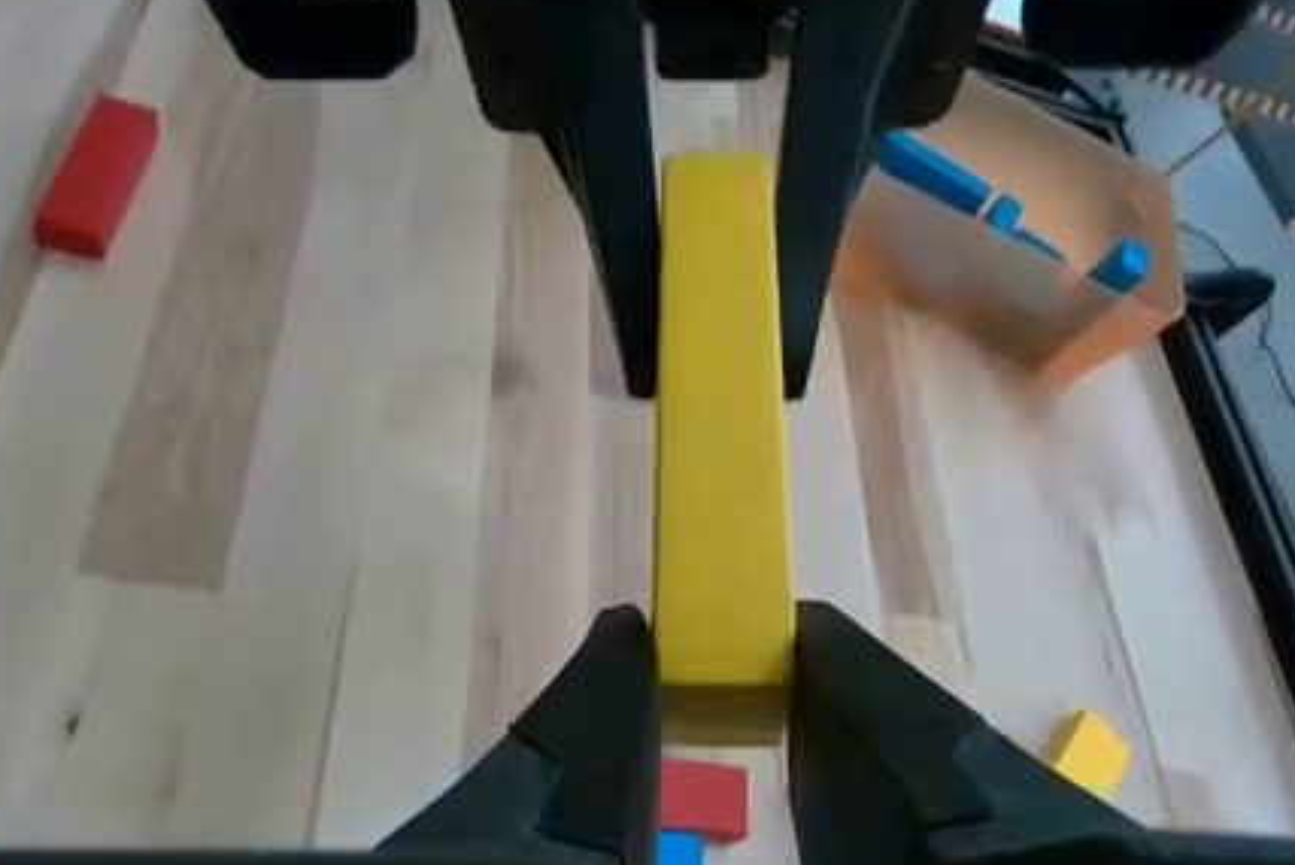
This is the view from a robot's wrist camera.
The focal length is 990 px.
### Quick one: in the image, is the red block at (92, 189) down or up from the yellow block at (726, 596)?
up

### Pretend the robot grabs the yellow block at (726, 596) and brings it to the red block at (92, 189). Does the gripper carry it left or right in the frame?
left

### The yellow block at (726, 596) is fixed. To meet it, should the red block at (92, 189) go farther from the camera or closer to the camera? Reply with one of those two words.
closer

### Looking at this image, is the yellow block at (726, 596) too wide for a gripper whose fingers open to 30 mm?
no

